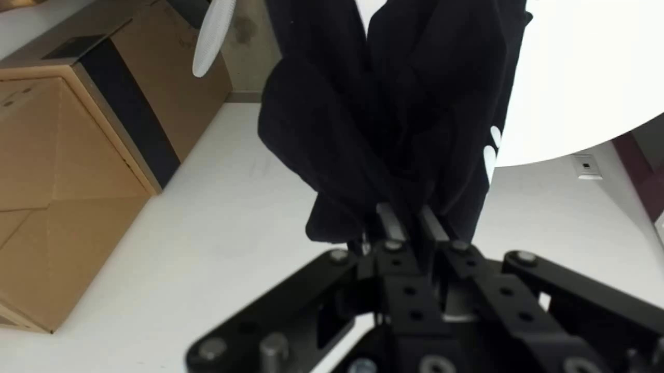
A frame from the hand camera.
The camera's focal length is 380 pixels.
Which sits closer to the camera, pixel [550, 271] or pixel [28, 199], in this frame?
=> pixel [550, 271]
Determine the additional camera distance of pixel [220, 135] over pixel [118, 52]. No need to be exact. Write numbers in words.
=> five hundred twenty-eight millimetres
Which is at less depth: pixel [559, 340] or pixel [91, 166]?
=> pixel [559, 340]
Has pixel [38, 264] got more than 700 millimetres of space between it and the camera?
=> yes
